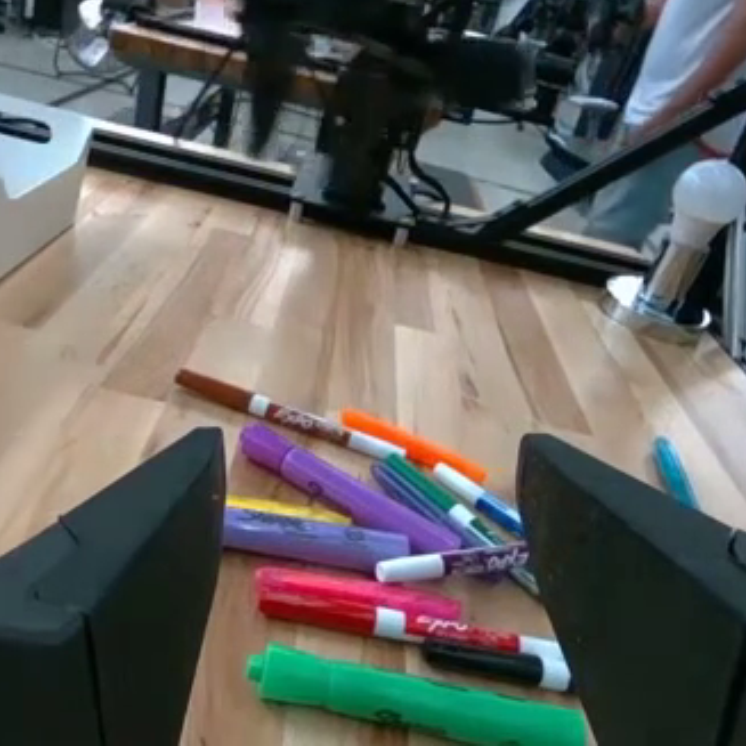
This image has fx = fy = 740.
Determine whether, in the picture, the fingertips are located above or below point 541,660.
above

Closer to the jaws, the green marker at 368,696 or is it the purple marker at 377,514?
the green marker

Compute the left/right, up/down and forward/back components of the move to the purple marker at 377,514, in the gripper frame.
0.016 m to the right, then 0.137 m down, then 0.200 m forward

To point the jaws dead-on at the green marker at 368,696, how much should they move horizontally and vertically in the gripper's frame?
0.006 m to the right, then 0.148 m down

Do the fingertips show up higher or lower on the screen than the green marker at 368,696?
higher

